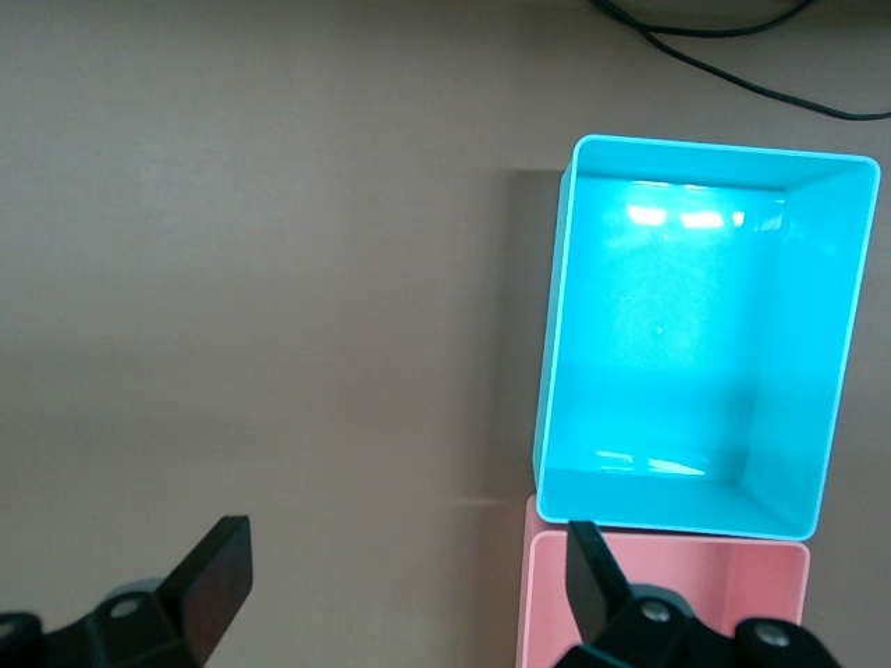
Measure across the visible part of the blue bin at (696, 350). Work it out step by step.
Real size ≈ 32.2 cm
Edges: (684, 532), (724, 146)
Size in pixels = √((724 - 684)² + (532 - 146)²) = 388 px
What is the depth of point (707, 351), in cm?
54.3
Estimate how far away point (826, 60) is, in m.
0.505
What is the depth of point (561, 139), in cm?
51.7
